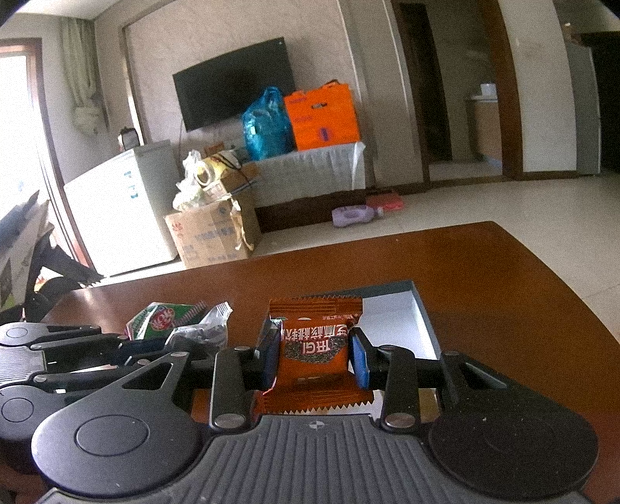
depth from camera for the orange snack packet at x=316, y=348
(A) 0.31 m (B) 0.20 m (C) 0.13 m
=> (C)
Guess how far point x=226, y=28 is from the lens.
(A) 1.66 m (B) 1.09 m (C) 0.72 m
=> (A)
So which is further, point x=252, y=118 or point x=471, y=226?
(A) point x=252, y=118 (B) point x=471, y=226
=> (A)
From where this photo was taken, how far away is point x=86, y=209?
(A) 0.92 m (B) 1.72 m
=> (B)
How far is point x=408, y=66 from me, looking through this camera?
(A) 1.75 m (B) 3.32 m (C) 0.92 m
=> (A)
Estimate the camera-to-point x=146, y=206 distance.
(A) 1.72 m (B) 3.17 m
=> (A)
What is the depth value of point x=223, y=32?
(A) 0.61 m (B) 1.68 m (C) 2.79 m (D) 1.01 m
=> (B)
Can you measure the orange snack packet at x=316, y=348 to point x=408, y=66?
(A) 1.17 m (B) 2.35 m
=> (B)
